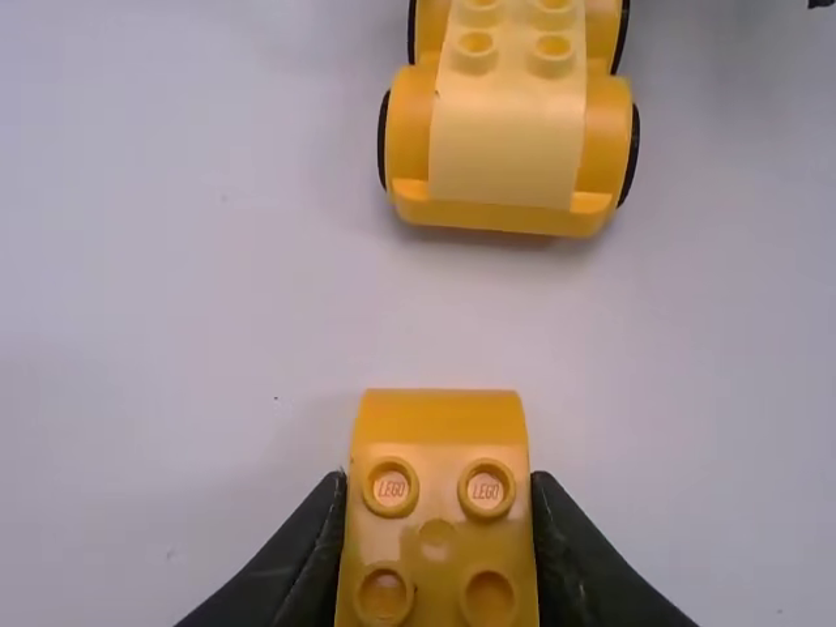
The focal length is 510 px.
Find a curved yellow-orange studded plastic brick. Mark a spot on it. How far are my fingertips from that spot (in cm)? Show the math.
Where the fingertips would meet: pixel (431, 503), depth: about 9.5 cm
Curved yellow-orange studded plastic brick: pixel (439, 542), depth: about 8.2 cm
Ahead = object depth - fingertip depth = 8.2 - 9.5 = -1.3 cm
Right of the fingertips: about 0.1 cm
Down from the fingertips: about 0.2 cm
Total distance = sqrt(ahead^2 + right^2 + down^2) = sqrt((-1.3)^2 + 0.1^2 + 0.2^2) = 1.3 cm
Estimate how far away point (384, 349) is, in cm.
12.2
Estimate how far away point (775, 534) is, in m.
0.10
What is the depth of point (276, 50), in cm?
17.7
